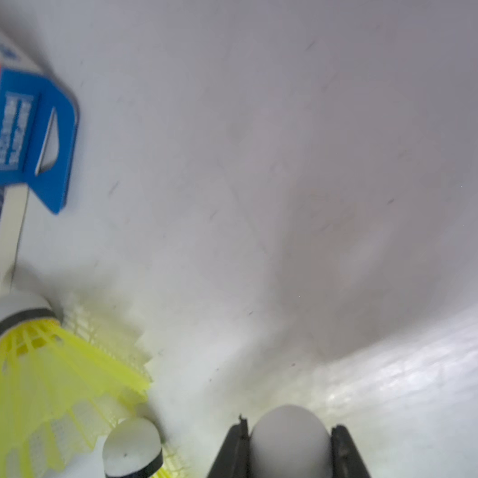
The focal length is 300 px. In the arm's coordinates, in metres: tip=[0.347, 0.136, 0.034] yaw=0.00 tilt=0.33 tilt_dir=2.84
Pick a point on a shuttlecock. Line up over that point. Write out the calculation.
Shuttlecock: pixel (290, 468)
Where the gripper would land: (309, 376)
Offset right in the picture: about 0.006 m (as if seen from straight overhead; perspective puts the point's pixel left of the landing spot)
Offset up in the picture: about 0.011 m (as if seen from straight overhead; perspective puts the point's pixel below the landing spot)
Picture right, in the arm's axes = (cos(yaw), sin(yaw)) = (cos(0.00), sin(0.00)) = (1.000, 0.000)
Picture up, in the arm's axes = (-sin(yaw), cos(yaw)) = (0.000, 1.000)
Move = offset right * picture right + offset up * picture up = 0.006 * (1.000, 0.000) + 0.011 * (0.000, 1.000) = (0.006, 0.011) m
New position = tip + move = (0.347, 0.136) + (0.006, 0.011) = (0.353, 0.147) m
Distance to move = sqrt(0.006^2 + 0.011^2) = 0.013 m
Lined up before moving (within 0.02 m)? 0.013 < 0.02, so yes
